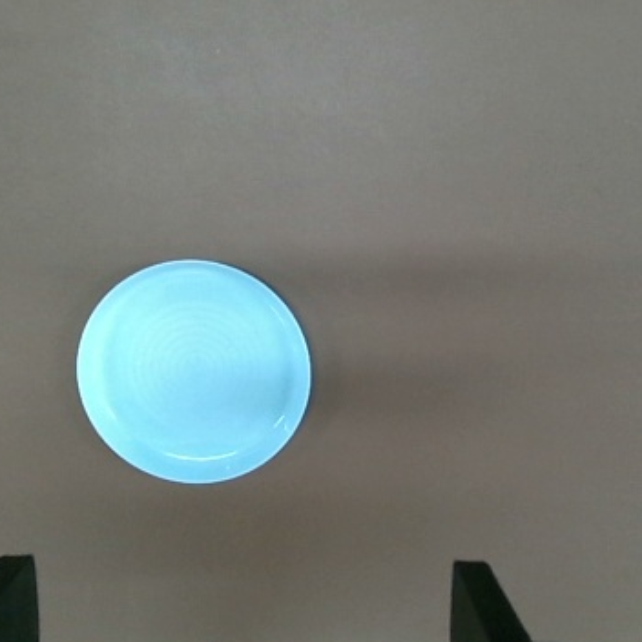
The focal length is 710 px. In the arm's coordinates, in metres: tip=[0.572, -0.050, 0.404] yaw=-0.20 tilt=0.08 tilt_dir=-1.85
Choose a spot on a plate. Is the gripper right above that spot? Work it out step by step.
Plate: pixel (194, 354)
Going straight down, the gripper lands at: (282, 295)
Offset right in the image ≈ -0.072 m
Offset up in the image ≈ -0.047 m
Image right, in the arm's axes = (cos(yaw), sin(yaw)) = (cos(-0.20), sin(-0.20)) = (0.980, -0.199)
Image up, in the arm's axes = (-sin(yaw), cos(yaw)) = (0.199, 0.980)
Move = offset right × image right + offset up × image up = -0.072 × (0.980, -0.199) + (-0.047) × (0.199, 0.980) = (-0.080, -0.032) m
New position = tip + move = (0.572, -0.050) + (-0.080, -0.032) = (0.492, -0.082) m
Distance to move = √((-0.080)² + (-0.032)²) = 0.086 m
Lined up (within 0.02 m)? 0.086 ≥ 0.02, so no
